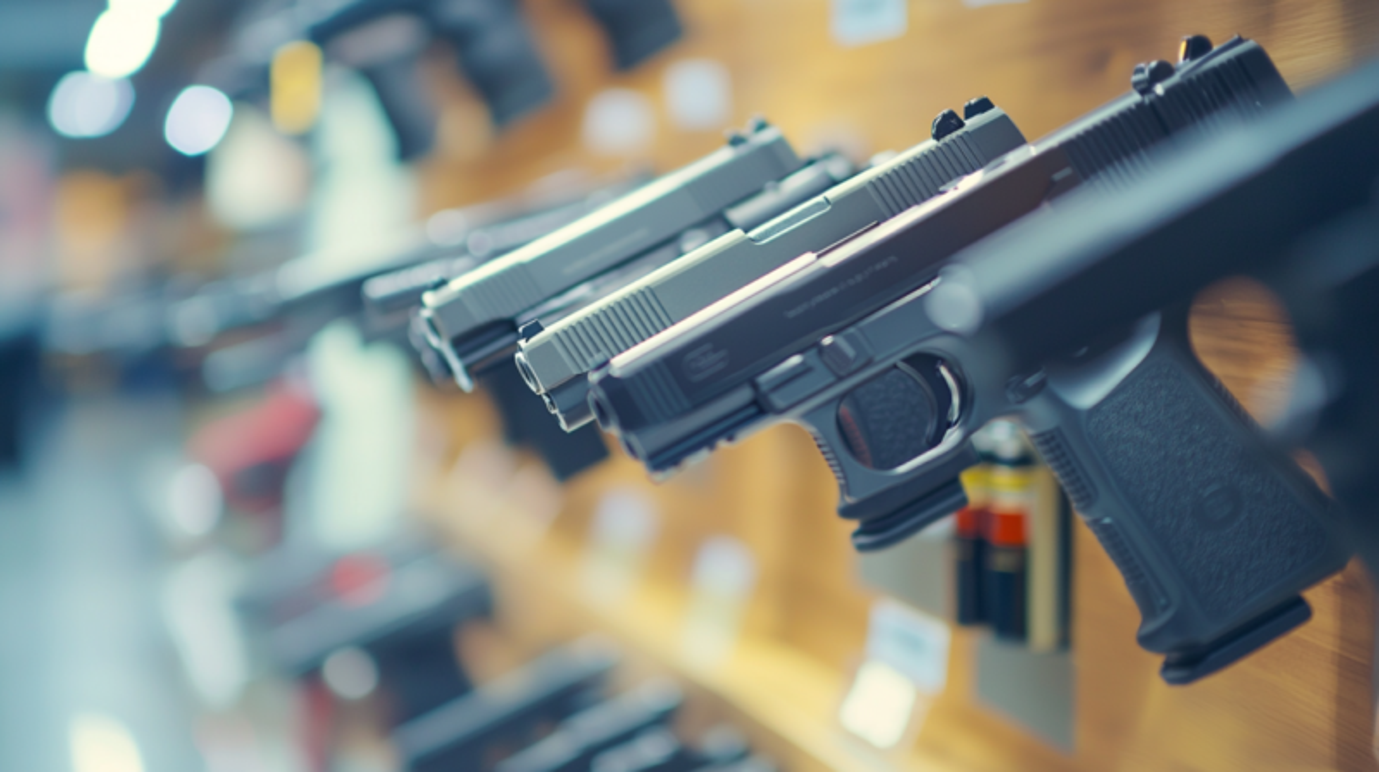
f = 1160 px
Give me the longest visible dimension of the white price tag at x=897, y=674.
6.4 centimeters.
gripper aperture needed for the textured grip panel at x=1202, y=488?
3.6 centimeters.
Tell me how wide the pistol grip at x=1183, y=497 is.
5.1 centimeters.
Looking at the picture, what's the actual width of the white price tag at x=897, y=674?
3.8 centimeters.
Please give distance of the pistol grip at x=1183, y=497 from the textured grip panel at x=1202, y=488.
0.5 centimeters.
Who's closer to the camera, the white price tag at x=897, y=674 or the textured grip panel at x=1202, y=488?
The textured grip panel.
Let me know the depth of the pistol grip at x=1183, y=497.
31.3 centimeters.
